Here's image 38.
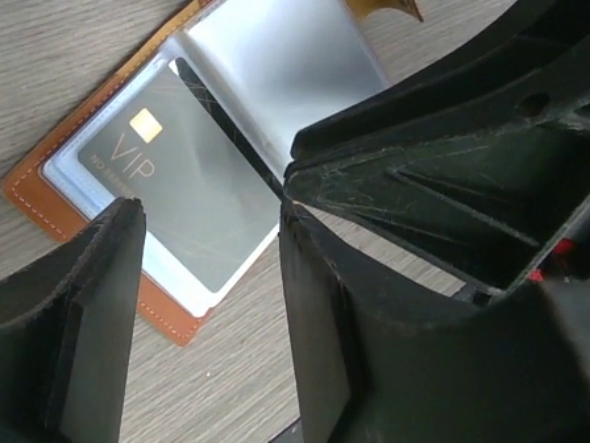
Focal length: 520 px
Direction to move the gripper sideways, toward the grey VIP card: left.
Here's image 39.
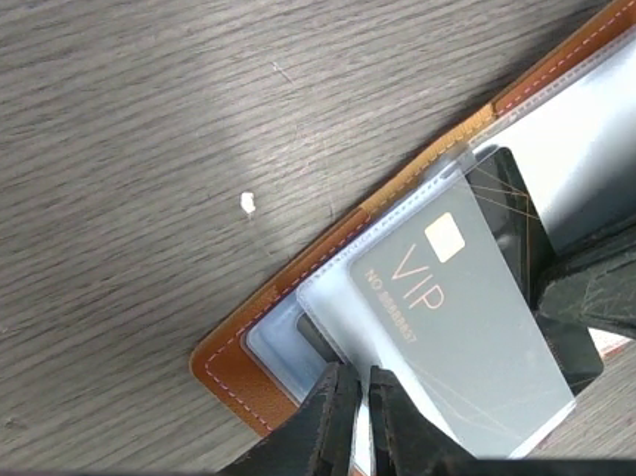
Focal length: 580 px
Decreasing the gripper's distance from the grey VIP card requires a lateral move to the right.
